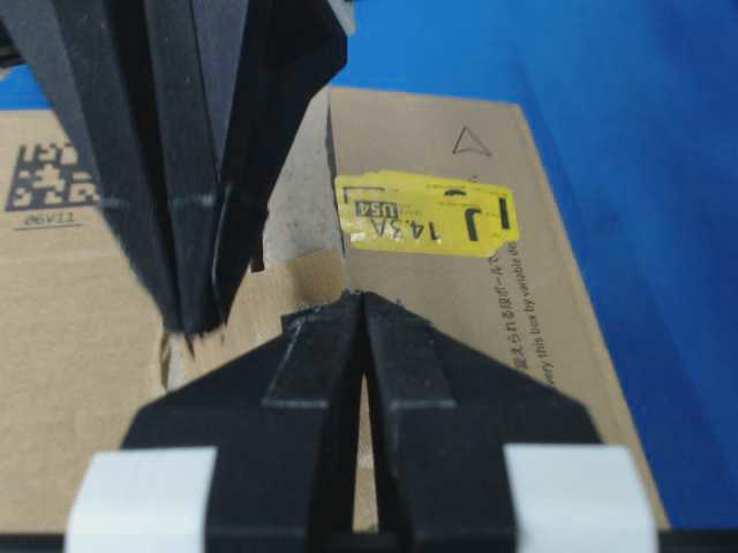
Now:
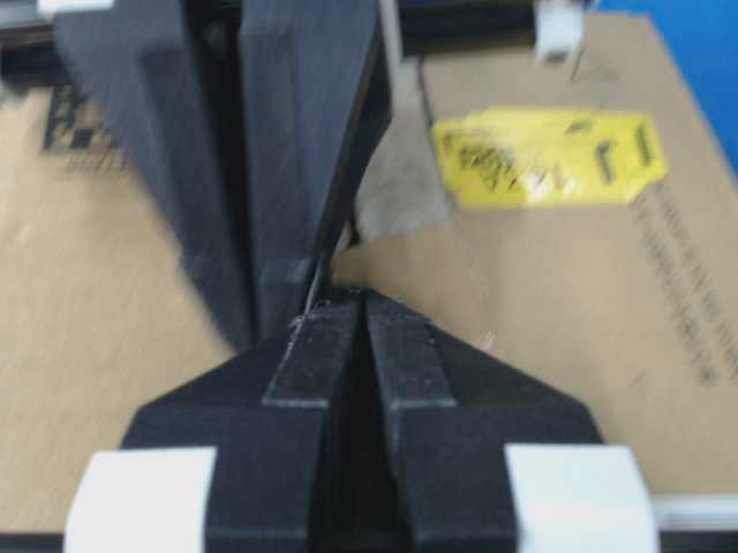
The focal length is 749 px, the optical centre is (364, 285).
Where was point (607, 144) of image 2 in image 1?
[475, 209]
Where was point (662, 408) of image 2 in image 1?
hidden
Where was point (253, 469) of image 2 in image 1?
on the gripper
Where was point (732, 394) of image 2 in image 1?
hidden
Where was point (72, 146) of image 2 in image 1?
[30, 204]
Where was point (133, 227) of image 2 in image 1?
[77, 273]
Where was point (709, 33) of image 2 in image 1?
[601, 121]
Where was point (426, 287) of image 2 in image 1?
hidden
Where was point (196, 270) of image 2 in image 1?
moved
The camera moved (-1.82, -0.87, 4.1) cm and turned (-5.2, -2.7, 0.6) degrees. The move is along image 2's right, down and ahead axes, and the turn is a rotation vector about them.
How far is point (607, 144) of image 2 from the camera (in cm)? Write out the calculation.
Same point in image 1: (475, 209)
Lens distortion: small
Corrected for the turn = (475, 209) rotated by (5.2, 2.7, -0.6) degrees = (512, 137)
Parallax in x = 512 - 607 = -95 px
Pixels from centre = 512 - 364 = 148 px
Depth = (focal length * move right - pixels from centre * move ahead) / parallax = (749 * (-1.82) - 148 * 4.1) / (-95) = (-1363.18 - 606.8) / (-95) = -1969.98 / (-95) = 20.7 cm
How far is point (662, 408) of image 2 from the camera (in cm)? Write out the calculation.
Same point in image 1: hidden, so can't triangulate
Estimated depth ≈ 16.0 cm
